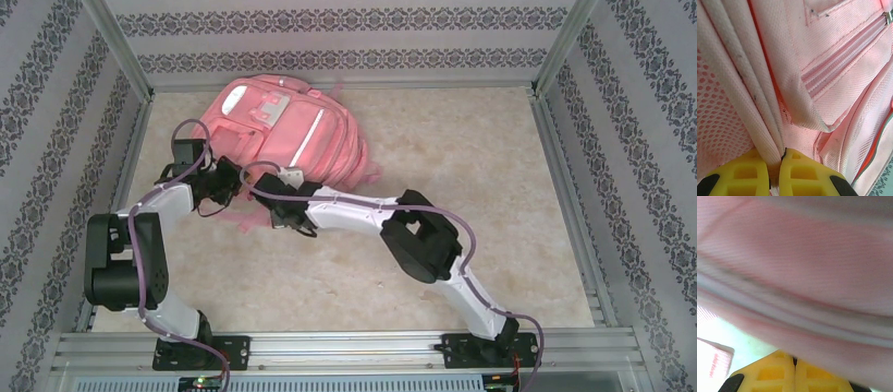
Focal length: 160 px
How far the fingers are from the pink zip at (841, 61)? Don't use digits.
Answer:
Ten centimetres
